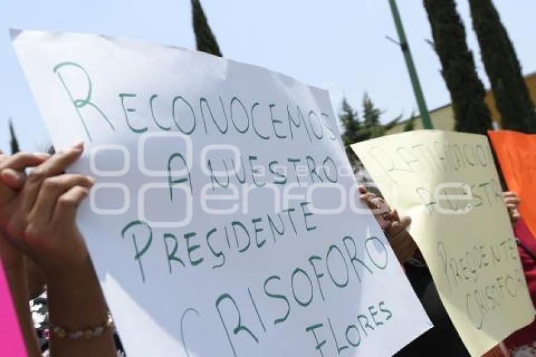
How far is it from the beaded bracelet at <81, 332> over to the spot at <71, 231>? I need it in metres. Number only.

0.11

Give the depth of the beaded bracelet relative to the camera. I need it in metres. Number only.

1.17

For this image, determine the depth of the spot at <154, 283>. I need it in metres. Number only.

1.17

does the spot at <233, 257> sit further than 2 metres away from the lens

No.

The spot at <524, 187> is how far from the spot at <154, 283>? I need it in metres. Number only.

0.46

